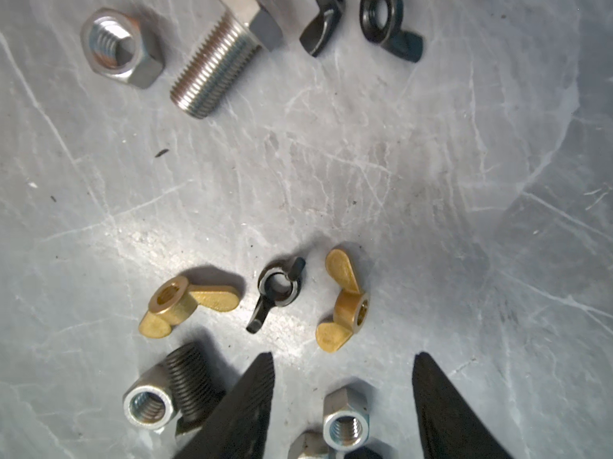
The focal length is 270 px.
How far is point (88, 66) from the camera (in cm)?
11.6
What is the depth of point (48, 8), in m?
0.11
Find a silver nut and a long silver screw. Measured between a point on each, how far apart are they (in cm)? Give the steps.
Silver nut: at (121, 47), depth ≈ 10.9 cm
Long silver screw: at (247, 30), depth ≈ 9.7 cm
Difference in the image plane ≈ 5.6 cm
Depth difference = 10.9 - 9.7 = 1.2 cm
Total distance = √(difference in the image plane² + depth difference²) = √(5.6² + 1.2²) = 5.7 cm
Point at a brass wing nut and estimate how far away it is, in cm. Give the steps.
Pixel: (179, 296)
Edge pixels: (143, 317), (223, 285)
Size in the image = √((223 - 143)² + (317 - 285)²) = 86 px
Physical size ≈ 3.9 cm
Distance from the camera = focal length · physical size / size in the image = 270 · 3.9 / 86 = 12.2 cm
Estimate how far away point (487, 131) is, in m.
0.13
